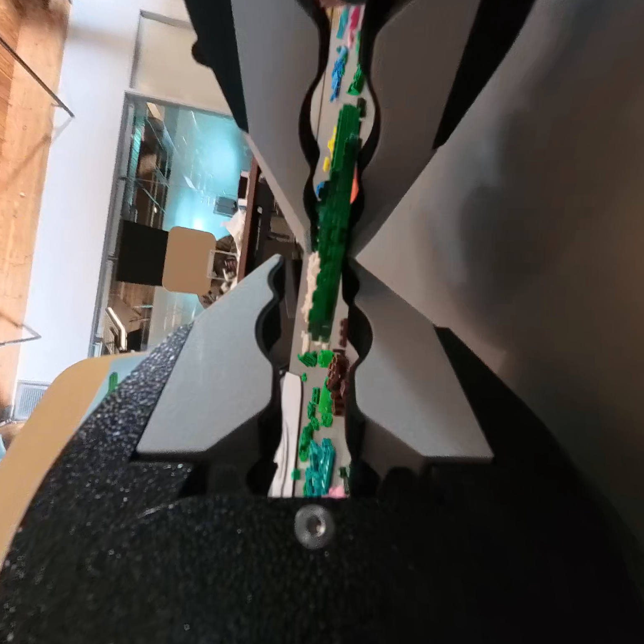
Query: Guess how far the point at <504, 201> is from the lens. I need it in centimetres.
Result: 11.6 centimetres
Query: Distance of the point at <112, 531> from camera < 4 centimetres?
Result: no
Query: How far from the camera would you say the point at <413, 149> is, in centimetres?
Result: 10.9 centimetres
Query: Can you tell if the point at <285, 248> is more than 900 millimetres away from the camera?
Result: no
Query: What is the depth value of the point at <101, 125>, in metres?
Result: 3.428 metres
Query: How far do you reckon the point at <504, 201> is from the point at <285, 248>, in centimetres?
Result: 56.4 centimetres
